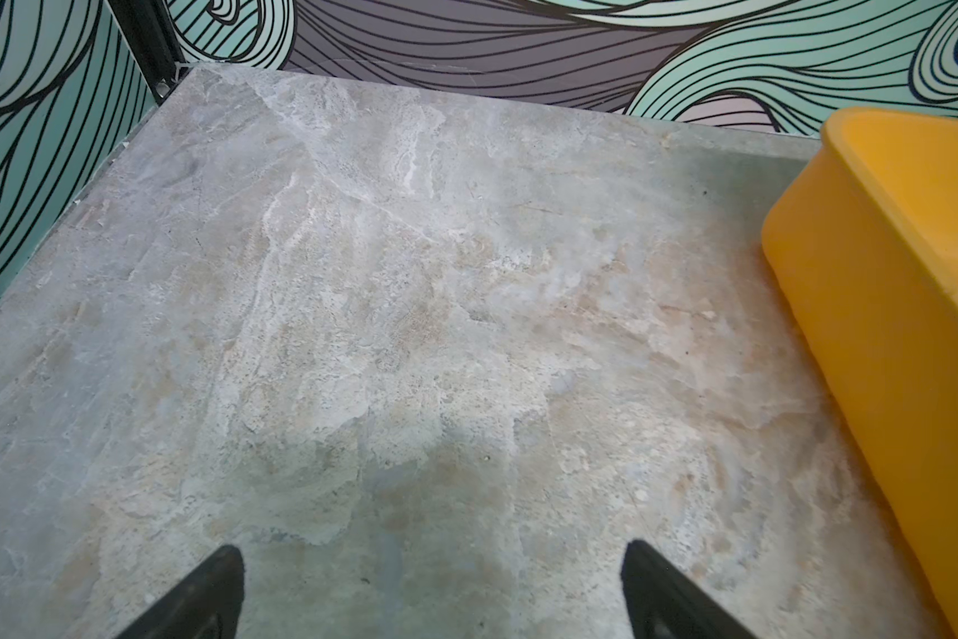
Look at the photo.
fingertips to the storage box at (x=877, y=279) under 10 centimeters? Reply YES or NO. Answer: NO.
